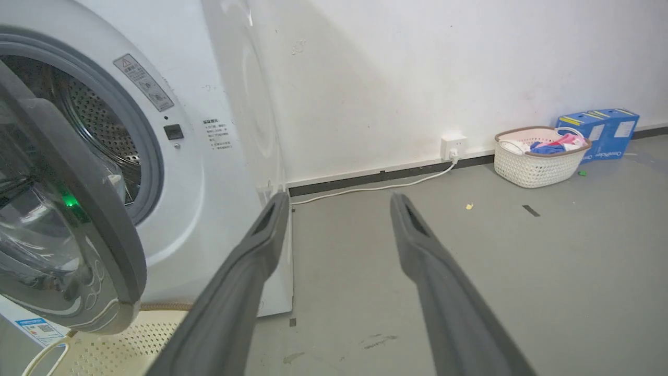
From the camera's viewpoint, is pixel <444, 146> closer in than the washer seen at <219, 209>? no
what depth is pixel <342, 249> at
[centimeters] 79.8 centimeters
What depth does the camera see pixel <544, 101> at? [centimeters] 100.3 centimeters
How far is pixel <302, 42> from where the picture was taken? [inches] 31.9 inches
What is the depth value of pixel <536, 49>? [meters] 0.894 meters
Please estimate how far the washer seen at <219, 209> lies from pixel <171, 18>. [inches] 10.9 inches
